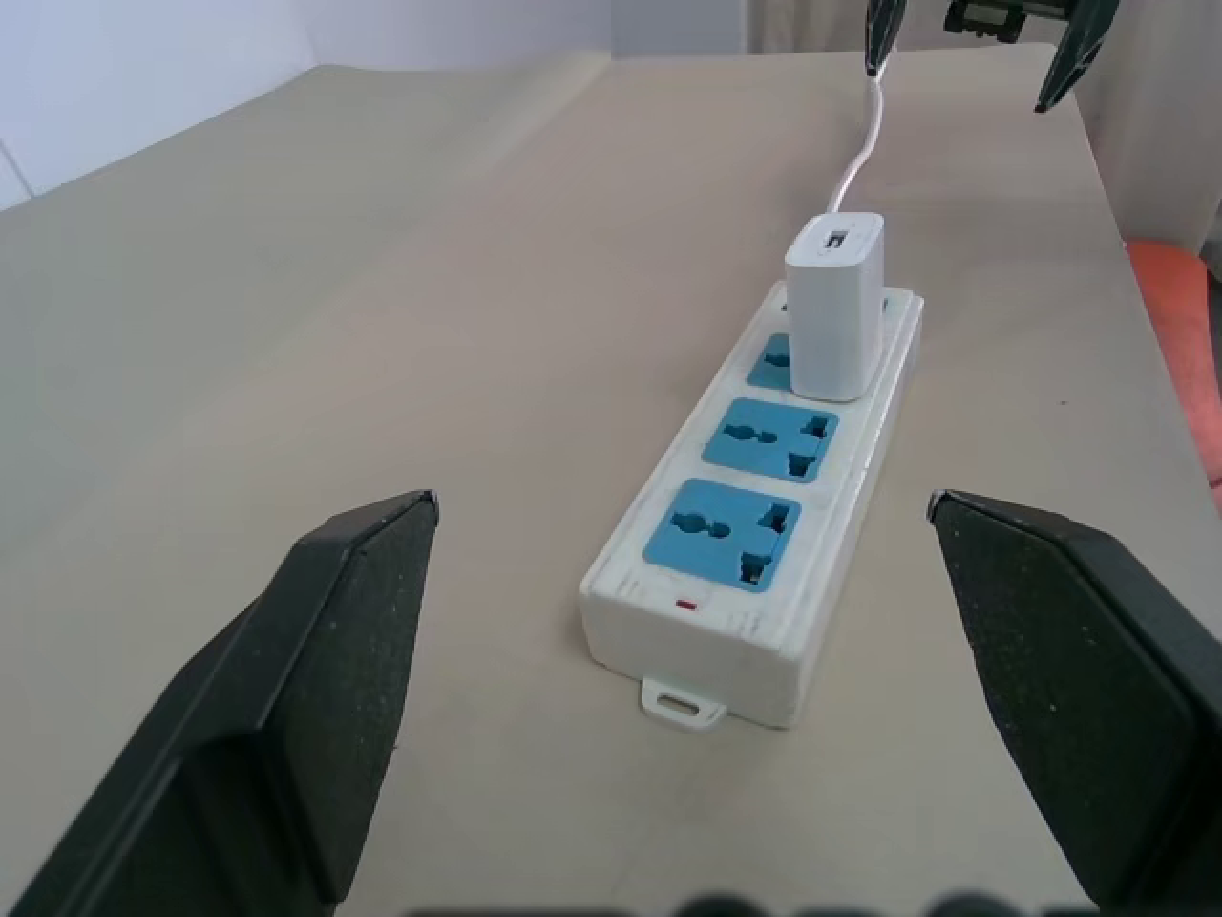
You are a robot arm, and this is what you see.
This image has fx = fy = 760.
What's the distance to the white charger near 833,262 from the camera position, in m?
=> 0.216 m
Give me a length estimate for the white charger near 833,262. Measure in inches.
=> 2.3 in
